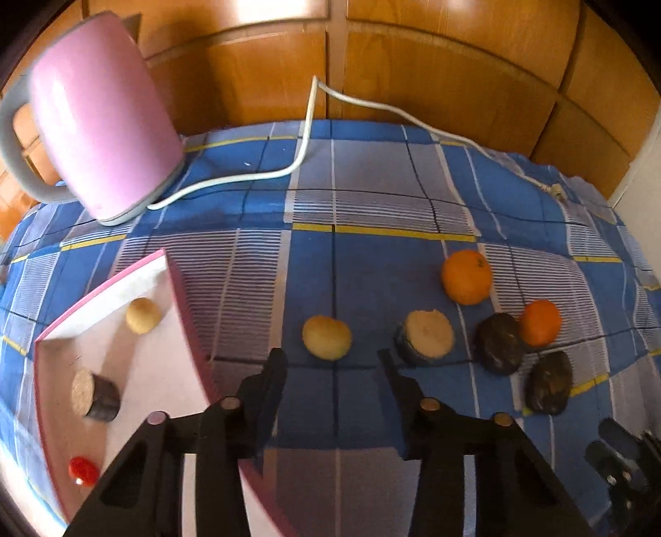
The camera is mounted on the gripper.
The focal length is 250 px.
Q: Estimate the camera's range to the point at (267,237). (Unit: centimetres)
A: about 19 cm
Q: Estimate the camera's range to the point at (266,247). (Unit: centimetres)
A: about 19 cm
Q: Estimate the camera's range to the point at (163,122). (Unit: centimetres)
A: about 18 cm
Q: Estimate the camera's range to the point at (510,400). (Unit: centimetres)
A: about 13 cm
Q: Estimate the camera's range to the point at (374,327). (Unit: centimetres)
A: about 16 cm
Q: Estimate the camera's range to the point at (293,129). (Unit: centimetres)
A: about 28 cm
